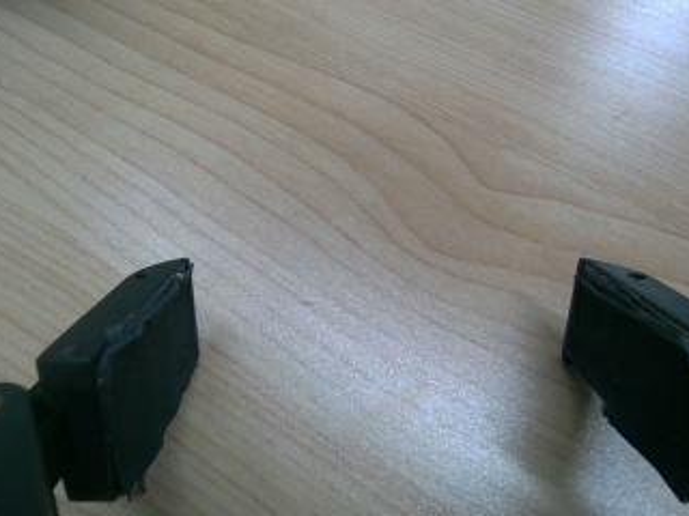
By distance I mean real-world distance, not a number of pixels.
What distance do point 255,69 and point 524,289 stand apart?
0.103 meters

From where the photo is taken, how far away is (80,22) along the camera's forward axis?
0.158 m

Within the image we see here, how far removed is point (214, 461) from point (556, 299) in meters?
0.083

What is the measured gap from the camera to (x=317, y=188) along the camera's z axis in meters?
0.125

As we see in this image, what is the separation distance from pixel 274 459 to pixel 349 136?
0.282 ft

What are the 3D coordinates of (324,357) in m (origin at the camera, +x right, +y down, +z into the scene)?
(-0.005, 0.022, 0.103)

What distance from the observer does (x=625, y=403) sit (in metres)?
0.075

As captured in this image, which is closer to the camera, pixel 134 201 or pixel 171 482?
pixel 171 482

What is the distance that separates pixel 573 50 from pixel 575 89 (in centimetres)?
1.8

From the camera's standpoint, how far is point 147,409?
7.0 centimetres

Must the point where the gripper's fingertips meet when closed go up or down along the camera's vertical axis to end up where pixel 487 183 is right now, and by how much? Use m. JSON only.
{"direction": "up", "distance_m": 0.026}

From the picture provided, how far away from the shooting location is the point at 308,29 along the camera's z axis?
0.510 feet

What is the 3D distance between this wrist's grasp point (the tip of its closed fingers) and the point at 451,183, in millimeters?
36

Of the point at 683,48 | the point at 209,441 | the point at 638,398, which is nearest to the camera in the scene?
the point at 638,398

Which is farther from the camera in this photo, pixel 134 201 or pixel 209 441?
pixel 134 201

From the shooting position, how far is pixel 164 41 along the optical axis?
153 mm

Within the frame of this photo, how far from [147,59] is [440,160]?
9.9 centimetres

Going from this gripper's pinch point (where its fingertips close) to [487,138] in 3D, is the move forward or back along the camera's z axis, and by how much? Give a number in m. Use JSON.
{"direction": "forward", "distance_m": 0.020}

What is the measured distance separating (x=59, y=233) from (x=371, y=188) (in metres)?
0.081

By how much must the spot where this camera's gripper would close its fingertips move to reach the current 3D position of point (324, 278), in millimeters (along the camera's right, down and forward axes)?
(-12, -2, 0)

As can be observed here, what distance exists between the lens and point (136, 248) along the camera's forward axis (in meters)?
0.116

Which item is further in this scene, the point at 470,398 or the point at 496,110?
the point at 496,110

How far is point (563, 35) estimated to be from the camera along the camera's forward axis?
154 mm

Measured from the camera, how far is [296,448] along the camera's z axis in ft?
0.311

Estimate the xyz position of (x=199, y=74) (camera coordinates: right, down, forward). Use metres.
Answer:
(-0.046, -0.058, 0.146)

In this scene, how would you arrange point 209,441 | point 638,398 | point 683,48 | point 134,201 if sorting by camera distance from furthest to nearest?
1. point 683,48
2. point 134,201
3. point 209,441
4. point 638,398

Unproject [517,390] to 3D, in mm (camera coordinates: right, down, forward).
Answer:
(37, 28, 100)
